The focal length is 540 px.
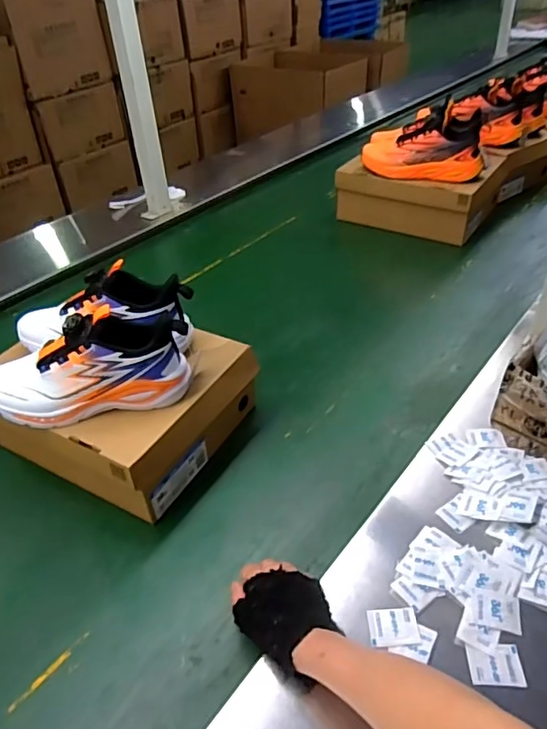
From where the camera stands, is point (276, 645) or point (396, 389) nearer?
point (276, 645)

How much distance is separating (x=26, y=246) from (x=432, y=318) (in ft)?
5.98

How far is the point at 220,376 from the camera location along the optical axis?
0.68 metres

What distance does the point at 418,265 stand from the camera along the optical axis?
1.10 metres

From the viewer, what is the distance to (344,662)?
40.9cm

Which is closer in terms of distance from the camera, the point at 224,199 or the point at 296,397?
the point at 296,397

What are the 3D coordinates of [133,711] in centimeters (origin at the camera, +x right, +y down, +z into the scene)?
(-12.7, 31.7, 48.8)

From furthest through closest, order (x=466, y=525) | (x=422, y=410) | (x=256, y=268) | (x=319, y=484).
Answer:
(x=256, y=268) → (x=422, y=410) → (x=319, y=484) → (x=466, y=525)

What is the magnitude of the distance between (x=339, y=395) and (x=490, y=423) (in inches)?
8.34

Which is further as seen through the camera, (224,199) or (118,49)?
(224,199)

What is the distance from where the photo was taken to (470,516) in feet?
1.94

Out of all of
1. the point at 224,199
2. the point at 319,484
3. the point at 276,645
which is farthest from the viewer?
the point at 224,199

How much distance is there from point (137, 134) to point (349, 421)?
32.09 inches

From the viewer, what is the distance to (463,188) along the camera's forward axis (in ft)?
3.59

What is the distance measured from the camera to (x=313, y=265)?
1.08 metres

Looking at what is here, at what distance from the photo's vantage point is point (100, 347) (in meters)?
0.58

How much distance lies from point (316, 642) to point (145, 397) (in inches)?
12.49

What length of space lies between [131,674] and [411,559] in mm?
296

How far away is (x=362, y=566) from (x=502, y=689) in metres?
0.16

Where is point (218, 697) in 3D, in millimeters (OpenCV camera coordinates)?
(-51, 307, 493)

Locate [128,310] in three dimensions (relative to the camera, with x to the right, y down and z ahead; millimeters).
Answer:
(-179, -67, 660)

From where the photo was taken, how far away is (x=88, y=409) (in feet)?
2.03

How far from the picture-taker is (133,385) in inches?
23.94
